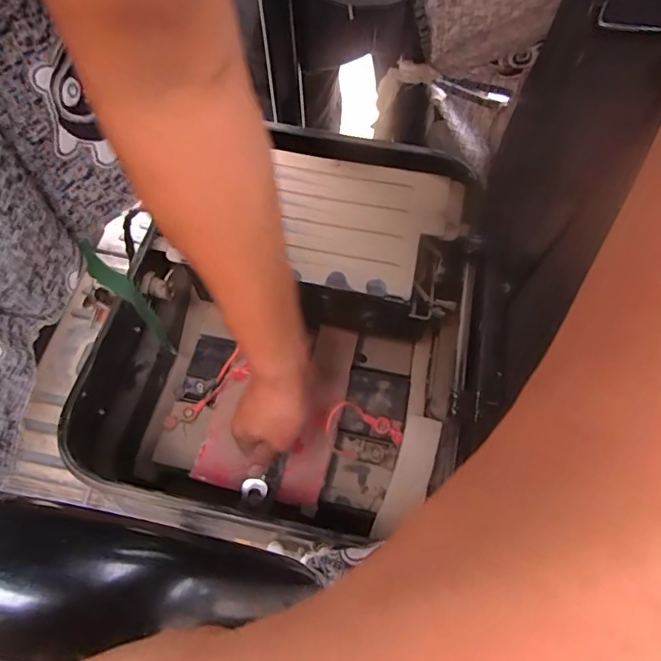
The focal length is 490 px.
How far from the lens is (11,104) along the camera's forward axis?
316mm

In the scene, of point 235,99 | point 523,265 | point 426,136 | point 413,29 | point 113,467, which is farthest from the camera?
point 426,136

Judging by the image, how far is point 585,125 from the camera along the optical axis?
289 millimetres

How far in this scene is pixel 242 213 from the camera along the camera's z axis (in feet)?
1.03

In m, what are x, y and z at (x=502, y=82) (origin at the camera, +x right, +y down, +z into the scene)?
(0.162, -0.235, 0.468)

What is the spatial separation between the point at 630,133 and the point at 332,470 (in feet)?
1.30

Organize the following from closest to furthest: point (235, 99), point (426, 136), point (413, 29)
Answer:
point (235, 99)
point (413, 29)
point (426, 136)

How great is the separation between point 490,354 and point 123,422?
0.37 metres

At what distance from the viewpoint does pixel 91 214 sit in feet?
1.30

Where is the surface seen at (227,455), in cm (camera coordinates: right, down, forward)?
(-10.8, 13.1, 51.6)

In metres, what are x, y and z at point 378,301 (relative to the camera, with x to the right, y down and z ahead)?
(0.046, -0.028, 0.473)

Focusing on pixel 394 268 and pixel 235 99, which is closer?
pixel 235 99

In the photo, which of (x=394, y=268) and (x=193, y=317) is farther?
(x=193, y=317)

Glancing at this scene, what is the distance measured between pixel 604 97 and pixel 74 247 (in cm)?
36.4

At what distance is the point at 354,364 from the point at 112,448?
0.27 meters

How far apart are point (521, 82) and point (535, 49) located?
0.097ft

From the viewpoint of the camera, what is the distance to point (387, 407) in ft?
1.82

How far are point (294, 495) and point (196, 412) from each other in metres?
0.14

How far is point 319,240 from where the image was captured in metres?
0.49

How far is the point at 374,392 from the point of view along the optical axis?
56.2 centimetres

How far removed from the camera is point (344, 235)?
0.50 m

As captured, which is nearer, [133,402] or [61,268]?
[61,268]

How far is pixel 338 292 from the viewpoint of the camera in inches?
18.87
